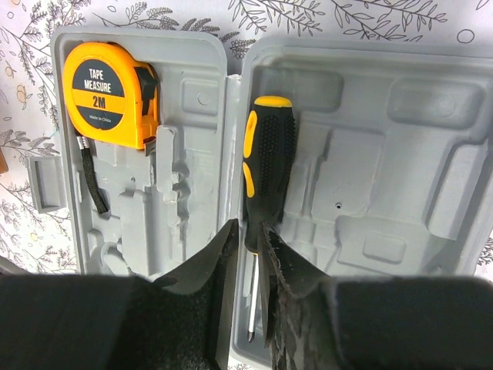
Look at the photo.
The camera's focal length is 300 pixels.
**Question:** If this photo were printed as a transparency, would the tape measure appear on the left or right when viewed face-down? Return JSON.
**Answer:** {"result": "right"}

**Question:** Suppose the tape measure were carried across to the other side of the gripper. Would the gripper then be to the right of it, as the camera sees it? Return JSON.
**Answer:** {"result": "no"}

